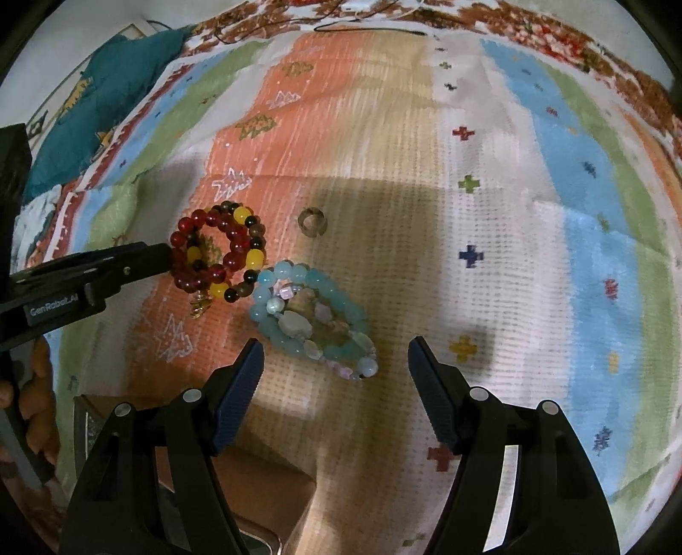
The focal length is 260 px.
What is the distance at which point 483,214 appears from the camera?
0.154m

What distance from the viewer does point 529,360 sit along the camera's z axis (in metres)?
0.120

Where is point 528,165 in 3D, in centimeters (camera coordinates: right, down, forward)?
(15.6, -9.5, 16.0)

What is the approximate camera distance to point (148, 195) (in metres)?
0.217

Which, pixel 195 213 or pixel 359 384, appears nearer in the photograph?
pixel 359 384

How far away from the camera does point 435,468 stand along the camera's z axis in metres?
0.106

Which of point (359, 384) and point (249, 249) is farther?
point (249, 249)

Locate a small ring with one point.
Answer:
(312, 222)

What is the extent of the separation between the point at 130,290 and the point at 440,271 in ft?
0.819

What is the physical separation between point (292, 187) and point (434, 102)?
171 mm

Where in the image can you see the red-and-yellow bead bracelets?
(220,252)

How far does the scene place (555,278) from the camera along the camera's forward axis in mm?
131

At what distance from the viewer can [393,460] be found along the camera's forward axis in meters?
0.113

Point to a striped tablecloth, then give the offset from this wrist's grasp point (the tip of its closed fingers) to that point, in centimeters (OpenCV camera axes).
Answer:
(490, 214), offset (10.1, -8.1, 2.4)

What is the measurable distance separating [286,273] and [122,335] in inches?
6.32

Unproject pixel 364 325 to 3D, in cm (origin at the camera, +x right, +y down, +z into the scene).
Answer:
(1.4, 2.6, 14.5)

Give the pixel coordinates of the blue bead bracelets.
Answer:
[313, 318]

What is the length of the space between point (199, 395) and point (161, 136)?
0.371 m

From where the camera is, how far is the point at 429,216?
0.162m

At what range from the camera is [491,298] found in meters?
0.136

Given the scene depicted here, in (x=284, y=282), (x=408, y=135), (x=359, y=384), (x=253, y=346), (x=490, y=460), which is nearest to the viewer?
(x=490, y=460)
